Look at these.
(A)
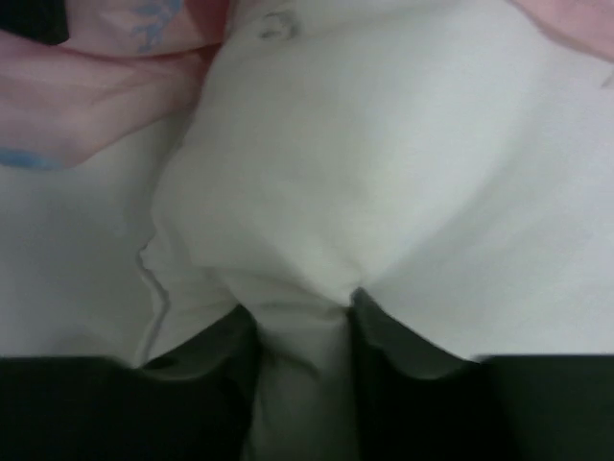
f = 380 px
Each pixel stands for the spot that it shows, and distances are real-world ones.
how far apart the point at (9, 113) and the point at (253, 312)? 162 mm
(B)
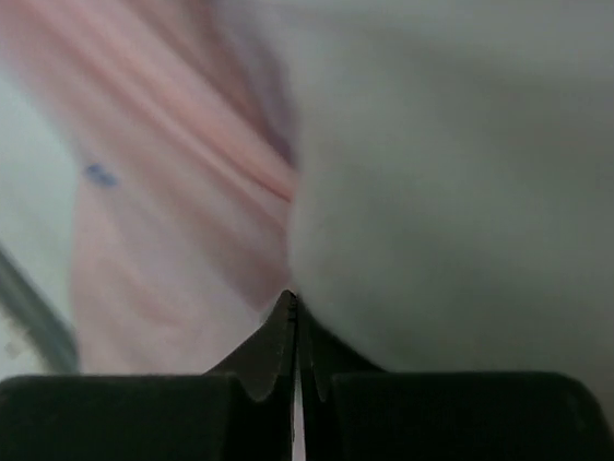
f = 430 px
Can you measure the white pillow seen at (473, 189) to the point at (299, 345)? 88 mm
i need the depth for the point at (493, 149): 145 mm
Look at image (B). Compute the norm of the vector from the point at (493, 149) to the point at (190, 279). 149 mm
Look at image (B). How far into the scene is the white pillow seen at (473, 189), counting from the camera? 149 mm
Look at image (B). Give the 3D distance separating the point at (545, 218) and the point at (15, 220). 283 mm
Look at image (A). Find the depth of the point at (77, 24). 166 mm
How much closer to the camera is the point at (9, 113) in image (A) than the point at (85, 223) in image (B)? 62 mm
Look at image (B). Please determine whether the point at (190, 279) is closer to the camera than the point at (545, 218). no
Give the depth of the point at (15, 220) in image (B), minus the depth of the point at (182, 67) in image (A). 56 mm
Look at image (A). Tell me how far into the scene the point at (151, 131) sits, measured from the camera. 205 mm
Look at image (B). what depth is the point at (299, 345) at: 97 mm
